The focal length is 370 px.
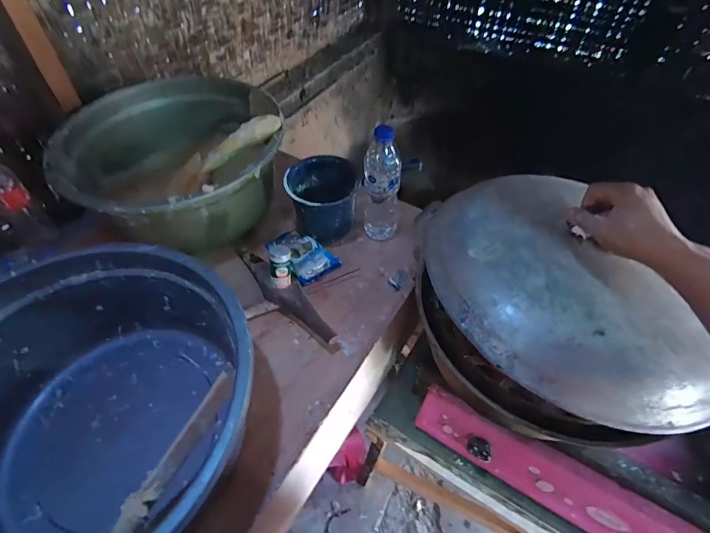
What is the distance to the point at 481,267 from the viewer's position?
0.49 m

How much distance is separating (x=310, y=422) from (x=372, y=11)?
69.99 inches

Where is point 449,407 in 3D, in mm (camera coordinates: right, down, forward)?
(191, 285, 738)

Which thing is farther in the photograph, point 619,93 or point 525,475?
point 619,93

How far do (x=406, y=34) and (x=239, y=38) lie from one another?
86.7 cm

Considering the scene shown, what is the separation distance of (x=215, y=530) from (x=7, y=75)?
2.996 ft

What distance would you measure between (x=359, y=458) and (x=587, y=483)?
0.79 metres

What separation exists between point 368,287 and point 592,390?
378 millimetres

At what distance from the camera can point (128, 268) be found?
53.2 cm

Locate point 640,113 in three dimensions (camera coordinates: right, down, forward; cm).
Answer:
(114.6, -61.0, 152.7)

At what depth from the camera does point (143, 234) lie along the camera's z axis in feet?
2.44

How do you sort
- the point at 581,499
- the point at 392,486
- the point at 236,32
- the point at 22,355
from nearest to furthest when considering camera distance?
1. the point at 22,355
2. the point at 581,499
3. the point at 236,32
4. the point at 392,486

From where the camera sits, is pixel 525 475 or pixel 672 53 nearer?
pixel 525 475

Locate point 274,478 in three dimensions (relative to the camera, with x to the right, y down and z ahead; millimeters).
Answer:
(-108, 286, 485)

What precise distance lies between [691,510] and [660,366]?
0.39m

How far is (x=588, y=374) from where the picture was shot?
421 millimetres

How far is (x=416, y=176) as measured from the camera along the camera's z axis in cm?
201.9

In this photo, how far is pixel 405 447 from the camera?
0.78m

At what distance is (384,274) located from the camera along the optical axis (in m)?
0.71

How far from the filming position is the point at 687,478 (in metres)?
0.68

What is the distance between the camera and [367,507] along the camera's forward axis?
126.0cm

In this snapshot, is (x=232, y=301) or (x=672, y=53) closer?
(x=232, y=301)

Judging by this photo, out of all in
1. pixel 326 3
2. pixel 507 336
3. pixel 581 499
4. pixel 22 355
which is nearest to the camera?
pixel 507 336
